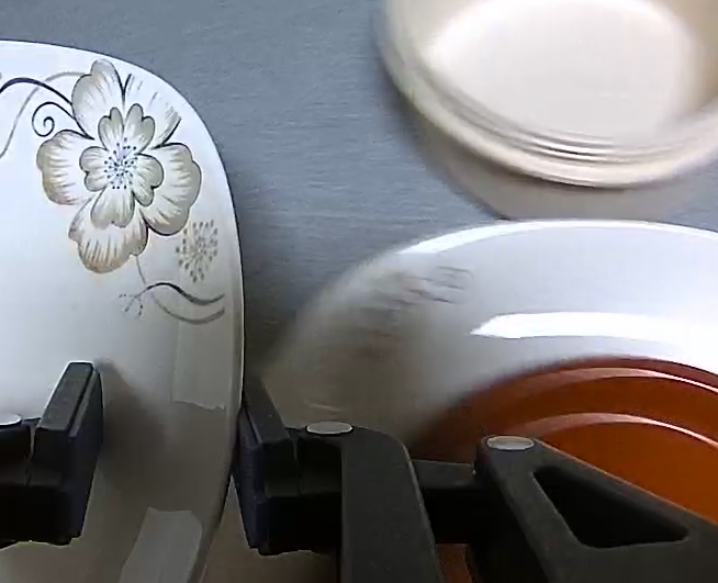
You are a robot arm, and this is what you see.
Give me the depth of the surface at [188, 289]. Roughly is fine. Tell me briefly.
Roughly 14 cm from the viewpoint.
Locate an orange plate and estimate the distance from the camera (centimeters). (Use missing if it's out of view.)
[713, 449], 21 cm
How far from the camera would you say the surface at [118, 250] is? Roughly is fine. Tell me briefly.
16 cm from the camera.
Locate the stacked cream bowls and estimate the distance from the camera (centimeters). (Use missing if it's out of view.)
[581, 32], 28 cm
